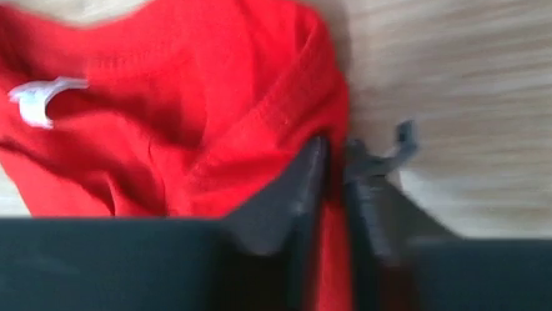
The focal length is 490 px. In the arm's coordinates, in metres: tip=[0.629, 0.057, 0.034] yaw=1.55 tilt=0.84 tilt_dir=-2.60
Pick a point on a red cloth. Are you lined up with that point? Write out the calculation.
Red cloth: at (212, 81)
Where the gripper would land if it went straight down: (337, 146)
Error right in the image ≈ -0.046 m
Error up in the image ≈ 0.017 m
Image right, in the arm's axes = (cos(yaw), sin(yaw)) = (cos(1.55), sin(1.55)) = (0.021, 1.000)
Image up, in the arm's axes = (-sin(yaw), cos(yaw)) = (-1.000, 0.021)
Move = error right * image right + error up * image up = -0.046 * (0.021, 1.000) + 0.017 * (-1.000, 0.021) = (-0.018, -0.046) m
New position = tip + move = (0.629, 0.057) + (-0.018, -0.046) = (0.611, 0.011) m
Length of the move = sqrt((-0.018)^2 + (-0.046)^2) = 0.049 m
Lined up (within 0.02 m)? 0.049 >= 0.02, so no
